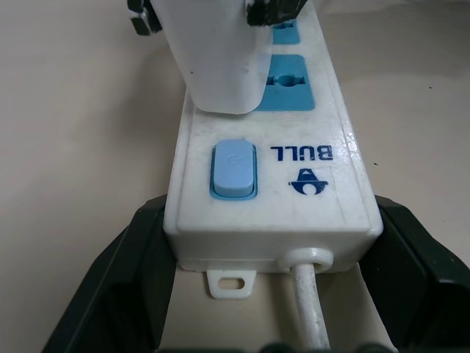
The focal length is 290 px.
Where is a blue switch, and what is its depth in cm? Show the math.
Location: (235, 169)
Edges: (211, 169), (256, 169)
Size in the image = 256 − 211 = 45 px
Physical size ≈ 1.3 cm
Depth = focal length × physical size ÷ size in the image = 290 × 1.3 ÷ 45 = 8.4 cm
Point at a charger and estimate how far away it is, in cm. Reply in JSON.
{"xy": [217, 55], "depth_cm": 7.2}
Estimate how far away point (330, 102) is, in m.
0.098
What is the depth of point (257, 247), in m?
0.081
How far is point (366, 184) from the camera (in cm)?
8.1
